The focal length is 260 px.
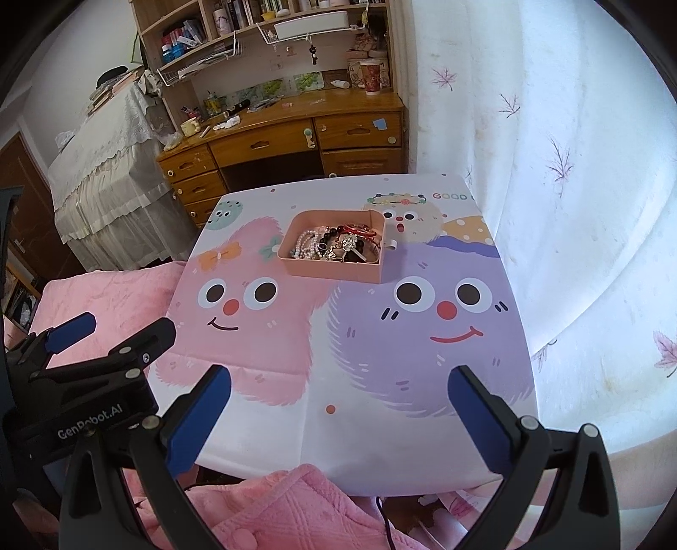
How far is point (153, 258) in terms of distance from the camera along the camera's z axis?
1.452 metres

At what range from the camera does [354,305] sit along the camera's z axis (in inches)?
16.12

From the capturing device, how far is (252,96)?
114.2 centimetres

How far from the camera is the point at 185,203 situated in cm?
120.3

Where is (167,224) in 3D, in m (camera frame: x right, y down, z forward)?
(-0.995, -0.389, 1.225)

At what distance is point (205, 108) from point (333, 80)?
0.779m

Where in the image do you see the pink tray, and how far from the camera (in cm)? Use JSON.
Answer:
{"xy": [338, 270], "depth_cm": 41.9}

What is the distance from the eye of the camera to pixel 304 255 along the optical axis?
18.72 inches

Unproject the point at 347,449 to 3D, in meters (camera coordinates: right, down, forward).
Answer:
(0.010, 0.205, 0.292)

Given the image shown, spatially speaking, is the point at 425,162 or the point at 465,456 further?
the point at 425,162

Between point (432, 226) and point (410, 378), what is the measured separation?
11.91 inches

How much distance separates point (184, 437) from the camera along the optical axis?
66mm

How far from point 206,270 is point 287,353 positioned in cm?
28.2

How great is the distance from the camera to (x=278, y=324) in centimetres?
41.0

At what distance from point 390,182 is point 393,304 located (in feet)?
1.126

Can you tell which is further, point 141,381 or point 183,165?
point 183,165

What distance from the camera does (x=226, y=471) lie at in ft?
0.934

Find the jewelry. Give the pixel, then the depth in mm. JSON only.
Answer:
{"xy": [334, 247], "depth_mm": 451}
